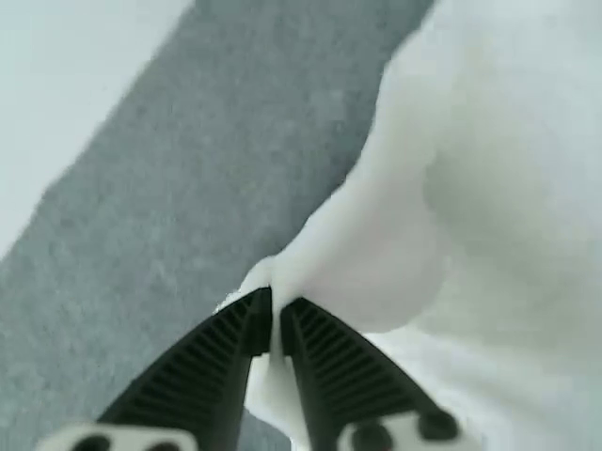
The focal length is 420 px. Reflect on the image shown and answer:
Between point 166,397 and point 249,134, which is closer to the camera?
point 166,397

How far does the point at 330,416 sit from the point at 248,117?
0.769 ft

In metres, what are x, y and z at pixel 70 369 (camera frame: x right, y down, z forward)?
(-0.175, 0.109, 0.326)

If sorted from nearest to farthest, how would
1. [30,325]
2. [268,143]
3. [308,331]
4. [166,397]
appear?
[166,397], [308,331], [268,143], [30,325]

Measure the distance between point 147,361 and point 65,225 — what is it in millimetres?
138

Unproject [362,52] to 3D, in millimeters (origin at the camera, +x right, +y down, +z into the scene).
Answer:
(38, -105, 255)

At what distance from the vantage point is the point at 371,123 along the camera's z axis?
24.6 cm

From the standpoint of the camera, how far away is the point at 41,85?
0.307m

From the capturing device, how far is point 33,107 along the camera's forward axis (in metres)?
0.314

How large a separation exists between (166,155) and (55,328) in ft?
0.544

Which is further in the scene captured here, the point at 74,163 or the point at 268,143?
the point at 74,163

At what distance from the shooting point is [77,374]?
32.1cm

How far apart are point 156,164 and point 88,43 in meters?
0.097

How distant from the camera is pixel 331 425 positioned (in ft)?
0.261

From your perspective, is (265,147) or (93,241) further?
(93,241)

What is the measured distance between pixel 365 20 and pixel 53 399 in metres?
0.354

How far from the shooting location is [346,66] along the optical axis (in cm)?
25.8

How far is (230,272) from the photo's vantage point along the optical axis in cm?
27.4

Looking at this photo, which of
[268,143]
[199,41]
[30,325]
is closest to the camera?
[268,143]

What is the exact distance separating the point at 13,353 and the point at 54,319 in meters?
0.058

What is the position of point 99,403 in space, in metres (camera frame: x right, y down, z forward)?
(-0.145, 0.128, 0.309)

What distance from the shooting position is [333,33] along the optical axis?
265 mm

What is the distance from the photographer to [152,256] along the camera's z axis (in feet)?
1.002
